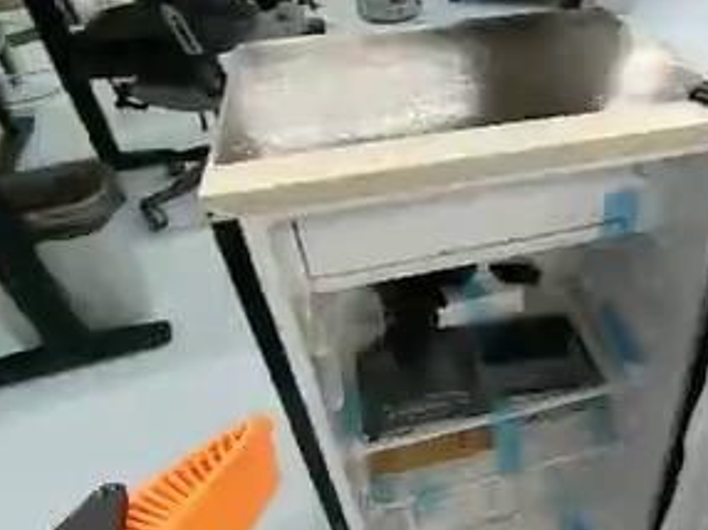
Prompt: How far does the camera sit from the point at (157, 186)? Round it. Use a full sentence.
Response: Measured from the camera, the point at (157, 186) is 238 centimetres away.

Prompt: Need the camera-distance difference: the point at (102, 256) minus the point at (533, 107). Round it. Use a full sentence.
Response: The point at (102, 256) is farther from the camera than the point at (533, 107) by 106 centimetres.

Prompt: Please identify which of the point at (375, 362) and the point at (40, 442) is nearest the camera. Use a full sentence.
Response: Of the point at (375, 362) and the point at (40, 442), the camera is closer to the point at (375, 362).

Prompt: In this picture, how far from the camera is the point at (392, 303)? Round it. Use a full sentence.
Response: The camera's distance to the point at (392, 303) comes out to 86 centimetres.

